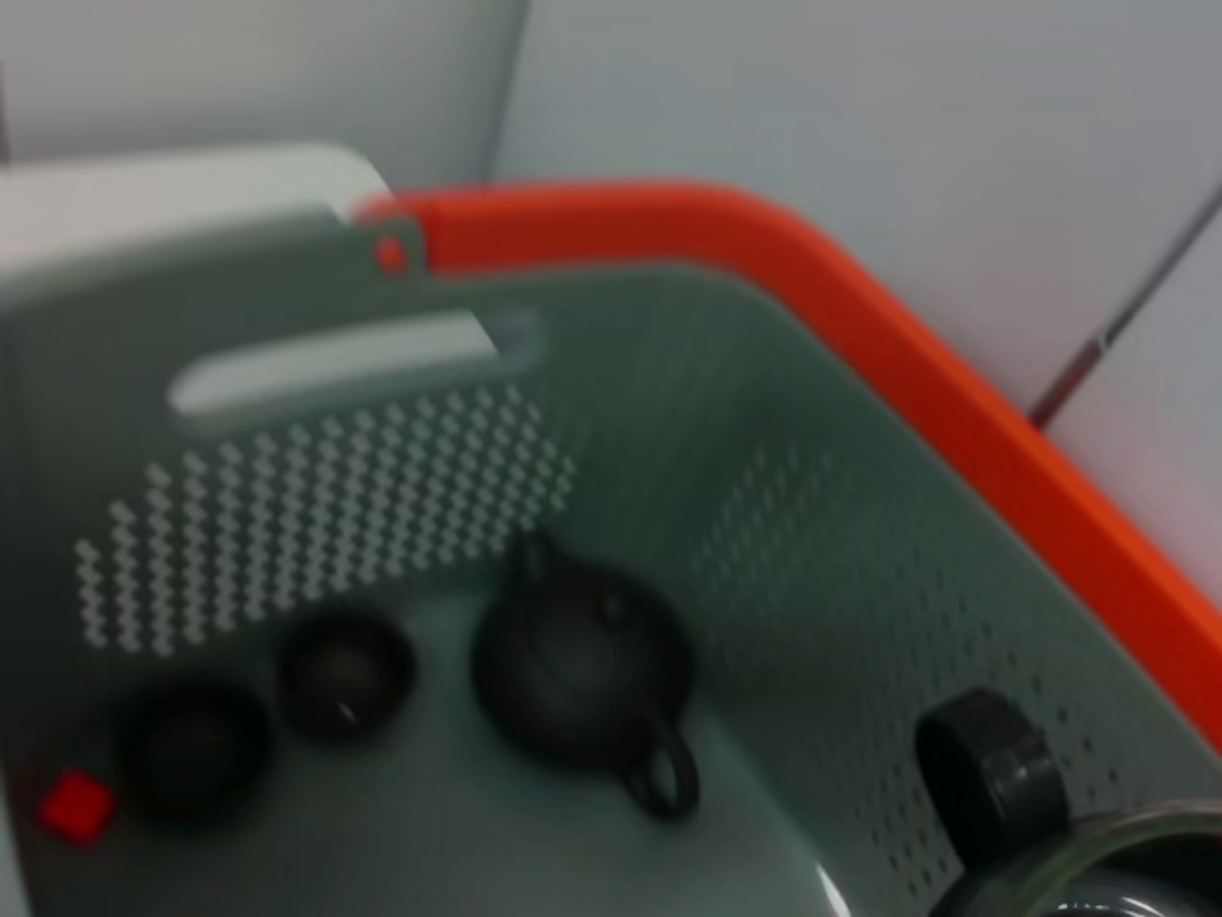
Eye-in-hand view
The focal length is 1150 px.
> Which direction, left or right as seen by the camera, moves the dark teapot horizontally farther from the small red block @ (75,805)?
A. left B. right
B
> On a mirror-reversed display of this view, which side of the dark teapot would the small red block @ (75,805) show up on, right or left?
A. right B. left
A
